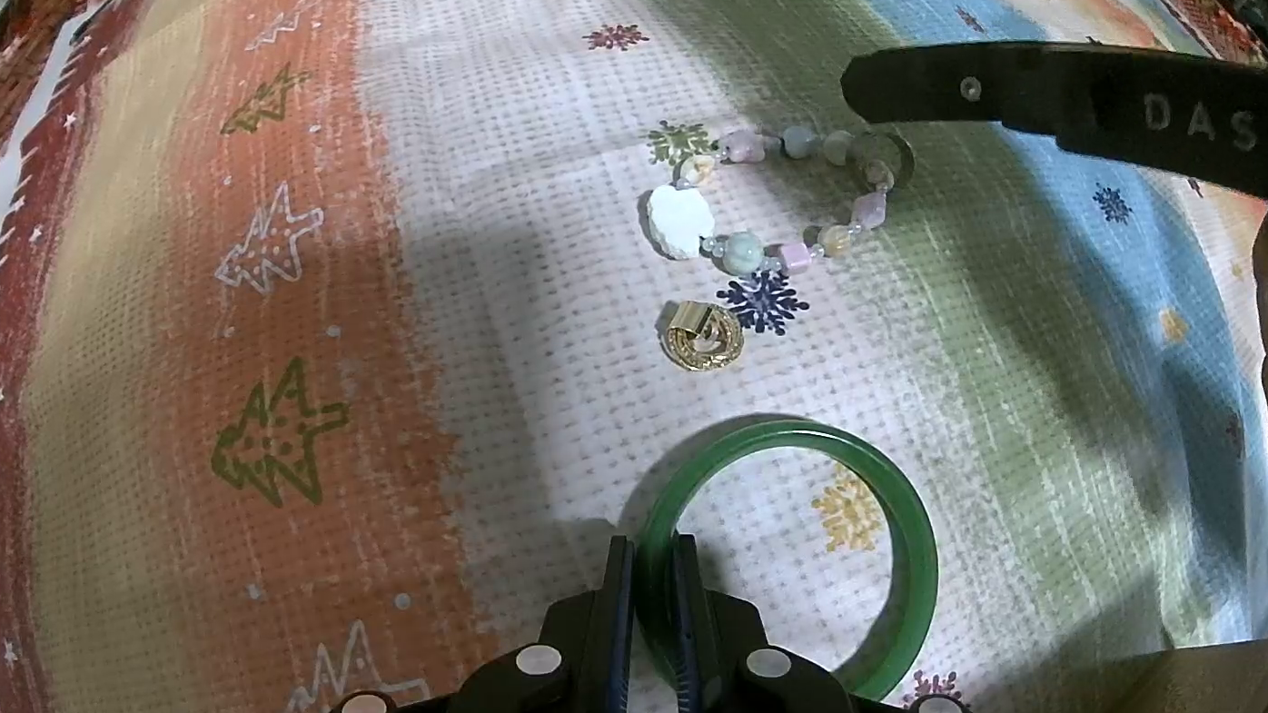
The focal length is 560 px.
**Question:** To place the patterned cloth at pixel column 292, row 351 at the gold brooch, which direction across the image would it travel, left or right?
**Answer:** right

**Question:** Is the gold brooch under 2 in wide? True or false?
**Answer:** true

